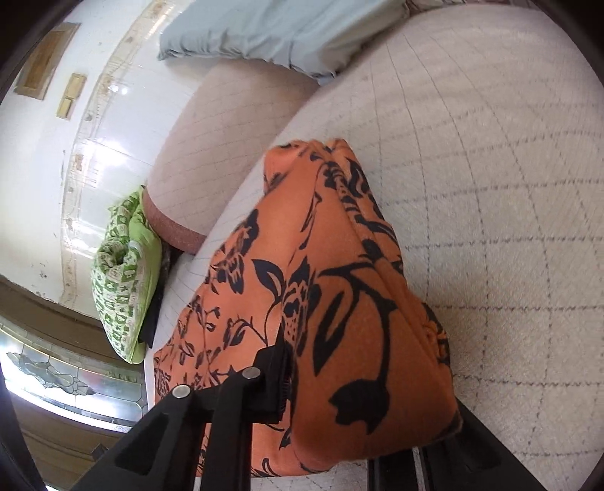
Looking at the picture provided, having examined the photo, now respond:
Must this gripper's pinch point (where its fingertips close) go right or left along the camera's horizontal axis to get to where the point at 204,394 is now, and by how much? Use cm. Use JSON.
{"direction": "left", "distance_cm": 3.8}

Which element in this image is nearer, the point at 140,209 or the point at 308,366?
the point at 308,366

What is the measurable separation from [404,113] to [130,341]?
813mm

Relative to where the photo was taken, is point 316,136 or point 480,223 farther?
point 316,136

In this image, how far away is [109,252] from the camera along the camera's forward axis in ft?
1.395

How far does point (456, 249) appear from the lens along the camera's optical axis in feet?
0.345

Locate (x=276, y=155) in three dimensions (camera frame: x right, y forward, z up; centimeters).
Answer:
(-2.9, 21.3, 10.9)

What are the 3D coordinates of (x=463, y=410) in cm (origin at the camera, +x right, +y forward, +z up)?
(4.9, 4.9, -4.5)

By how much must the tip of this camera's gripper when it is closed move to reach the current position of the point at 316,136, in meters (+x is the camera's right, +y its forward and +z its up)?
(0.012, 0.134, 0.198)

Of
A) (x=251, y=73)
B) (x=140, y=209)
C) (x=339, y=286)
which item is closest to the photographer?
(x=339, y=286)

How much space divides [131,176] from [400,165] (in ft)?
2.814

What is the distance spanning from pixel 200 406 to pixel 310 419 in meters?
0.037

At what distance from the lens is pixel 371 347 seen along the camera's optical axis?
0.216 ft

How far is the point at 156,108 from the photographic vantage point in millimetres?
493

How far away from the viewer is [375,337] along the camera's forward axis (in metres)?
0.067

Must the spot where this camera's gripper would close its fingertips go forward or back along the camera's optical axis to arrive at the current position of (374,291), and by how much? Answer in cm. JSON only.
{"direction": "back", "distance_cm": 5.1}

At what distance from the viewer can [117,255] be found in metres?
0.442

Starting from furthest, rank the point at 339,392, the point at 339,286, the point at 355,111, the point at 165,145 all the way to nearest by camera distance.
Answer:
1. the point at 165,145
2. the point at 355,111
3. the point at 339,286
4. the point at 339,392

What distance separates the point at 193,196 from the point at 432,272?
0.491 m

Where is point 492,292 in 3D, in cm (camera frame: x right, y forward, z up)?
(9.0, 8.5, -1.3)

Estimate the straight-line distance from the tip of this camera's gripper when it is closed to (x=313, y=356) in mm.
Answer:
56

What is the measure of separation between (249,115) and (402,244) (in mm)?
405

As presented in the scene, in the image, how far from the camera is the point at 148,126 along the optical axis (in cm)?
52.2

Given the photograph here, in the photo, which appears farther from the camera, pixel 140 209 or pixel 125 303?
pixel 140 209

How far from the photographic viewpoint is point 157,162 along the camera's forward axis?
0.451 meters

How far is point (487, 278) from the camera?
88 millimetres

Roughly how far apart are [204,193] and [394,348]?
49.6cm
